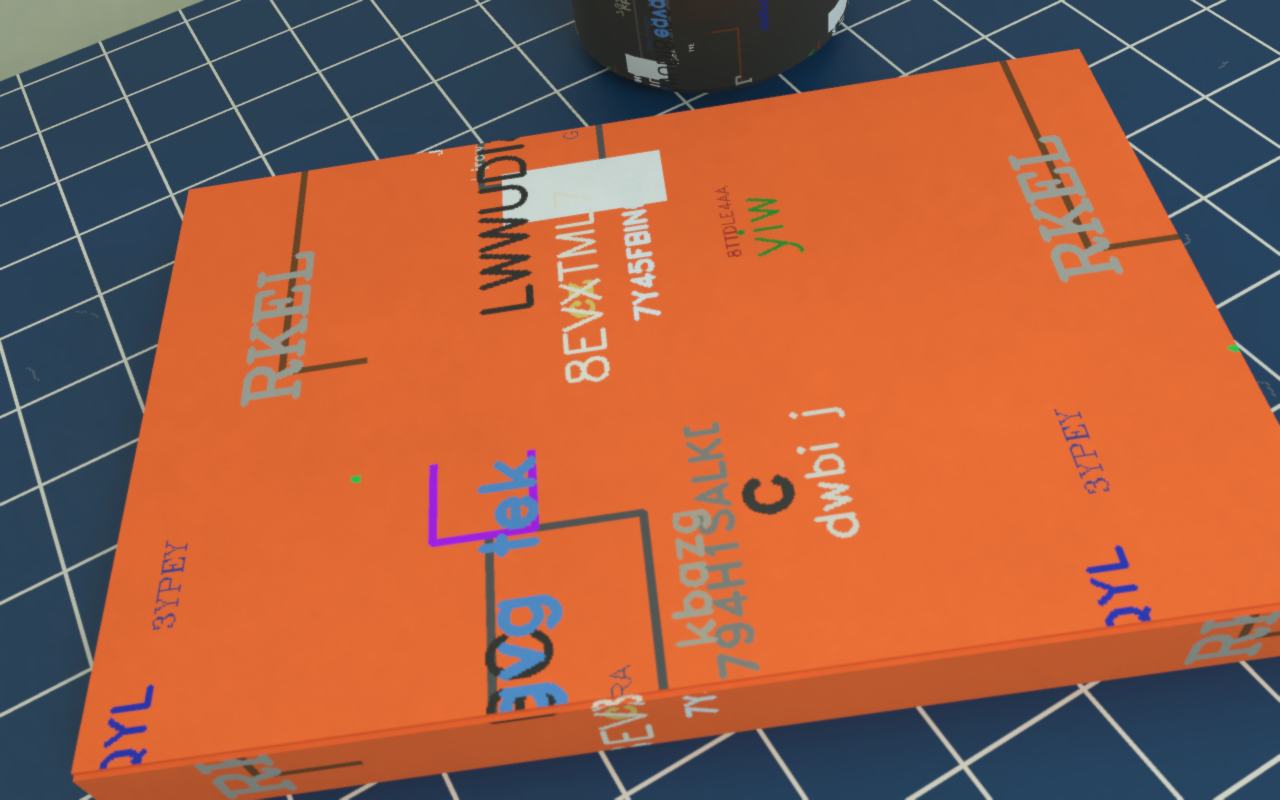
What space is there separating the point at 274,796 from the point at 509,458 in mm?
74

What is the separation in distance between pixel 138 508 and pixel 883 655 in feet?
0.472

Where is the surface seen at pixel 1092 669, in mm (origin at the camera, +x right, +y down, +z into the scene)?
(77, 46, 210)

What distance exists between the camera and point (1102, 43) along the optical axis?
31.9 centimetres

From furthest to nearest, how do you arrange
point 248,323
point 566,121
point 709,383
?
point 566,121
point 248,323
point 709,383

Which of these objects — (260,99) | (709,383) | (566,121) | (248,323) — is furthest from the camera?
(260,99)

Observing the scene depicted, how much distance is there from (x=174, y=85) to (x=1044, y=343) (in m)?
0.258

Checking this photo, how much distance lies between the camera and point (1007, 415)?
22.8cm

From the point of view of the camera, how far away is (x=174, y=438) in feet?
0.816

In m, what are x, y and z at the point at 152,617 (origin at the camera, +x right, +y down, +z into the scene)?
(-0.088, 0.039, 0.223)

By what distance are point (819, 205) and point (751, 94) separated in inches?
2.68

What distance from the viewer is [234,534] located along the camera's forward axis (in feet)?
0.762

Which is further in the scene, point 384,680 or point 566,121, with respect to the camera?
point 566,121

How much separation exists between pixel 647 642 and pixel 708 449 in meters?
0.041

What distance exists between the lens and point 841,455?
0.744 feet

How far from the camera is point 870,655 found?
20.2 centimetres

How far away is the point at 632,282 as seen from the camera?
0.854 feet

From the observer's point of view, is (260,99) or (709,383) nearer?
(709,383)

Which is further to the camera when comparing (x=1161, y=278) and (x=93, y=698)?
(x=1161, y=278)

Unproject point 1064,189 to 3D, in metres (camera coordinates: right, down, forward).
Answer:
(0.090, -0.045, 0.262)

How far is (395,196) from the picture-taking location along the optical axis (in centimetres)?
28.7

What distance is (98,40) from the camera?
0.619 m

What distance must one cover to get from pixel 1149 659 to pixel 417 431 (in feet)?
0.459
